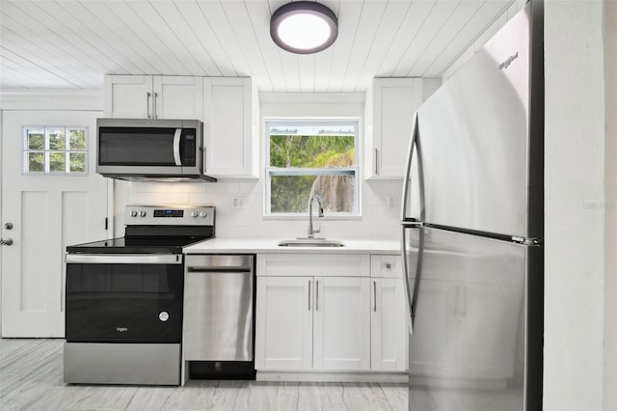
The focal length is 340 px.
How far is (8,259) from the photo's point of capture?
9.75ft

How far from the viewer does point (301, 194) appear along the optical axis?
3.09 m

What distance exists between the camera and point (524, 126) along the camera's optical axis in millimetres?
742

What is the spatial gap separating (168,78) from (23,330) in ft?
8.19

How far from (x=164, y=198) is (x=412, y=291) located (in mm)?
2262

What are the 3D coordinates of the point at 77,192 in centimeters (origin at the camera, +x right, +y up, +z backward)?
(-202, 11, -301)

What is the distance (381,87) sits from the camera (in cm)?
265

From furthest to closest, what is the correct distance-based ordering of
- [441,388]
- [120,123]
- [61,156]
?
[61,156]
[120,123]
[441,388]

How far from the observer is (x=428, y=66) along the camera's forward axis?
2473 mm

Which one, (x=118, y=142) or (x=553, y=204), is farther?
(x=118, y=142)

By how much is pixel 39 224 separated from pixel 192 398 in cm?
212

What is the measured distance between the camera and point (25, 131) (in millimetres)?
3012

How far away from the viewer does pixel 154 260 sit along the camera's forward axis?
2195 millimetres

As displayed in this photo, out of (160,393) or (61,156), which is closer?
(160,393)

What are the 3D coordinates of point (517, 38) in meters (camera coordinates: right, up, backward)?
(0.47, 0.38, -0.77)

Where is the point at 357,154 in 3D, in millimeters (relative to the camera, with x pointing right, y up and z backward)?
(436, 454, -3078)

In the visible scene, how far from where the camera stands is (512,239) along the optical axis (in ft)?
2.58

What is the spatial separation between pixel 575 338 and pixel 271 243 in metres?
2.21

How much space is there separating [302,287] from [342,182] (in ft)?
3.78

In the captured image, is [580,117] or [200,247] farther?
[200,247]

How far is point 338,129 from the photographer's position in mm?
3111

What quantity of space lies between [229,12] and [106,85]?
4.58ft

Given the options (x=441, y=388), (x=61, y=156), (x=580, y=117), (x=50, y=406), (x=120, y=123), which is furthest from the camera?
(x=61, y=156)
